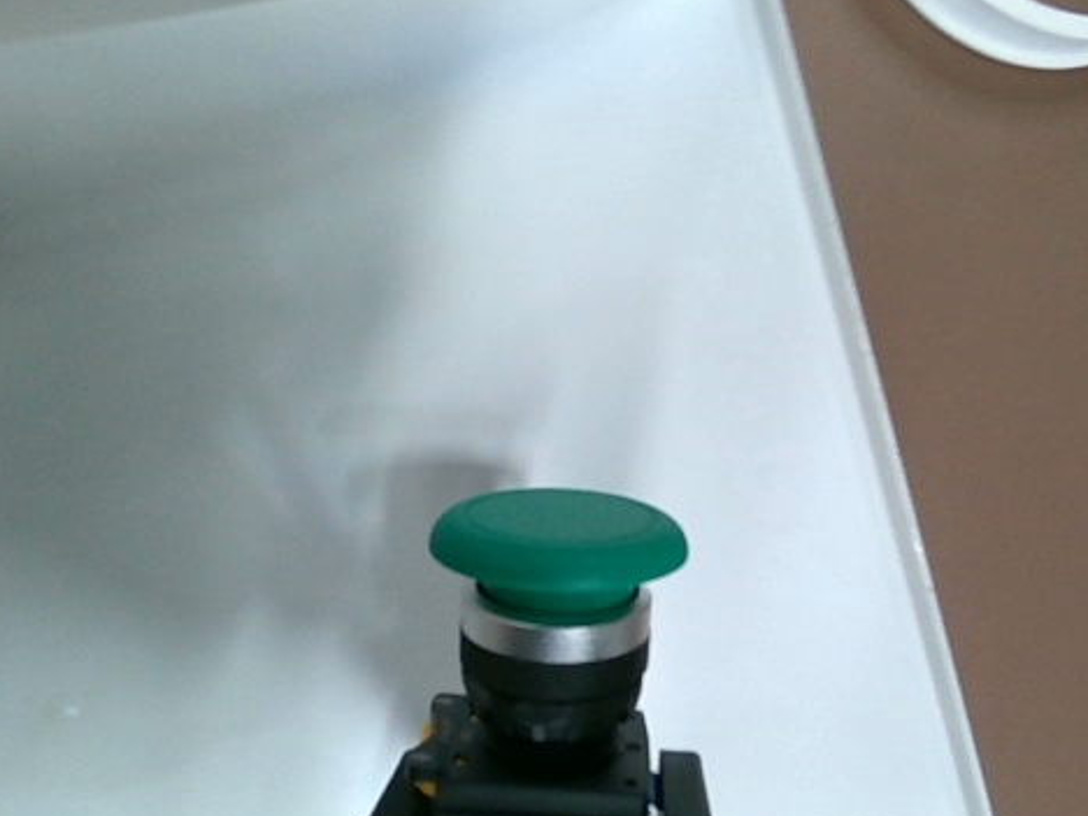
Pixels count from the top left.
how wide would u say the green-capped button is
Answer: Width-wise, the green-capped button comes in at 37 millimetres.
please estimate depth for the green-capped button
Answer: From where the picture was taken, the green-capped button is about 129 millimetres away.
